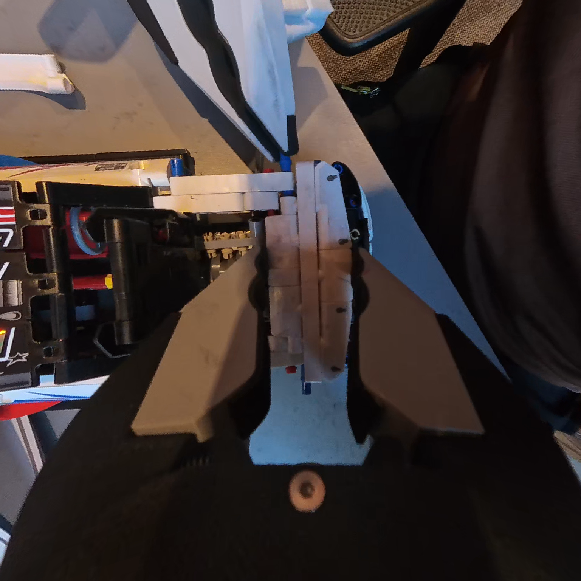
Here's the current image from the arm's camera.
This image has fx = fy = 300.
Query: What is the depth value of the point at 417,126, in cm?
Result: 26.3
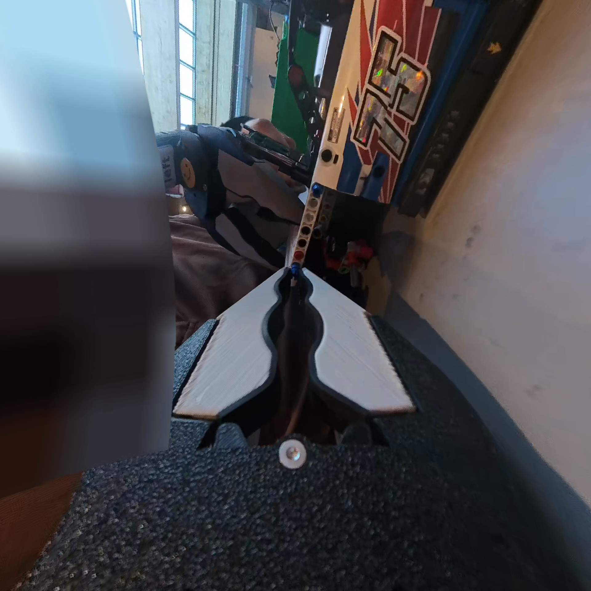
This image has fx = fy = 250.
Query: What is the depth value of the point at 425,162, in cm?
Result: 10.0
